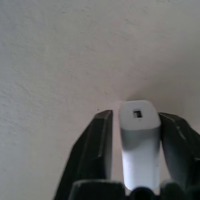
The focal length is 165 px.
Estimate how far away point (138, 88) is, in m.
0.118
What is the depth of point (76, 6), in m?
0.091
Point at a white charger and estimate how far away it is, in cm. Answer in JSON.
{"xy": [138, 137], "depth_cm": 8.6}
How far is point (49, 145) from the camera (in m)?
0.132
